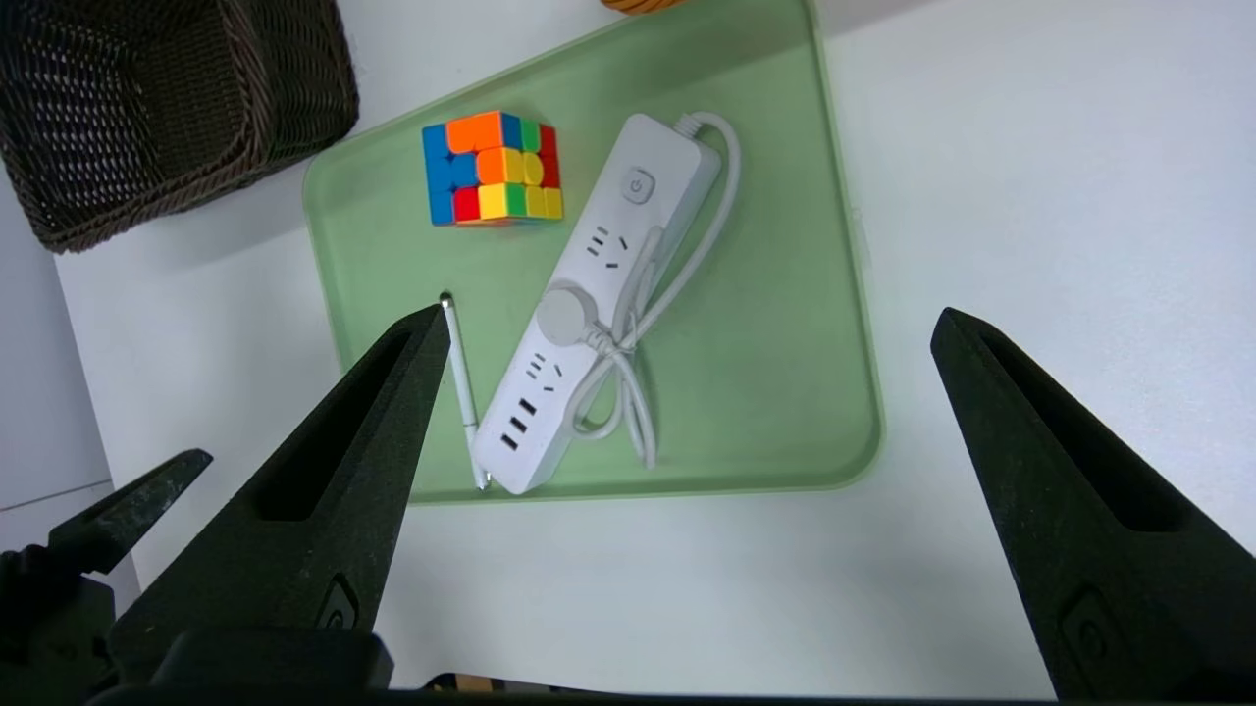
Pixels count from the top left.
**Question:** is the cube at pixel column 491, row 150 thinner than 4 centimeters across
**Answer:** no

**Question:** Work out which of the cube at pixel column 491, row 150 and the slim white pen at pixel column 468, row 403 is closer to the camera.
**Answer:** the cube

